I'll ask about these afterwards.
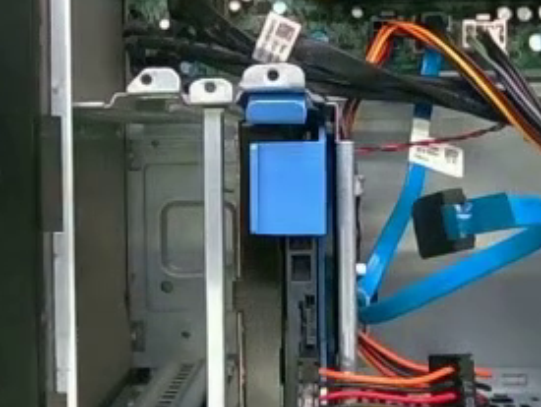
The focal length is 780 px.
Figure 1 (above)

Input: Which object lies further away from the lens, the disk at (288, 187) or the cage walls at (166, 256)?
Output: cage walls
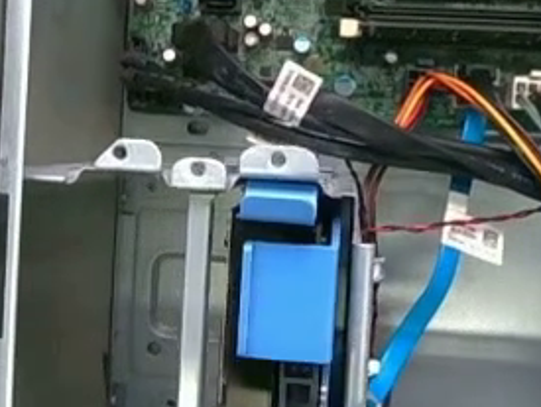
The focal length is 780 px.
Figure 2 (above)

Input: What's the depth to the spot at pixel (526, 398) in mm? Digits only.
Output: 330
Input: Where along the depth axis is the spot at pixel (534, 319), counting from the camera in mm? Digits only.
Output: 327
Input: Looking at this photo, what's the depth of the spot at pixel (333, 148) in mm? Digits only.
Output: 252
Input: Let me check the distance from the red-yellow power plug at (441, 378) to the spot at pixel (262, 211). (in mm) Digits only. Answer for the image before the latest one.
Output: 72
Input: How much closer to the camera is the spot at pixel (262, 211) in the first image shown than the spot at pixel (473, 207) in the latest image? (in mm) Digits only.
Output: 45
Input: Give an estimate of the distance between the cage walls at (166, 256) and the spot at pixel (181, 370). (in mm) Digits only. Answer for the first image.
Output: 58
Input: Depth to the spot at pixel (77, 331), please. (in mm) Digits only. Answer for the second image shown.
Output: 288
